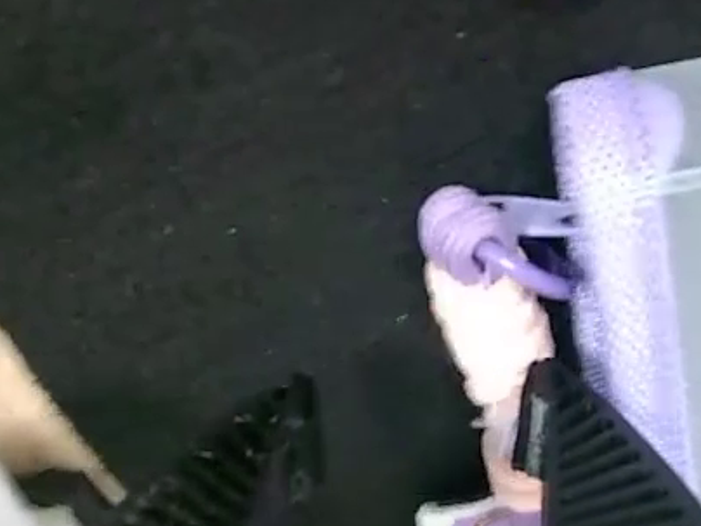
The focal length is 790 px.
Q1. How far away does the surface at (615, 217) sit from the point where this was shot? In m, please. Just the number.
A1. 0.106

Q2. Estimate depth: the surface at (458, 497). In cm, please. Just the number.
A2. 15.2

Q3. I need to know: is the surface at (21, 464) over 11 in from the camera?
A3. no

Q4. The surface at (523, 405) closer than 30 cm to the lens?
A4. yes

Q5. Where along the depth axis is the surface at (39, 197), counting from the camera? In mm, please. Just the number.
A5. 133

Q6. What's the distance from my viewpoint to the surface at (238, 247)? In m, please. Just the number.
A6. 0.133

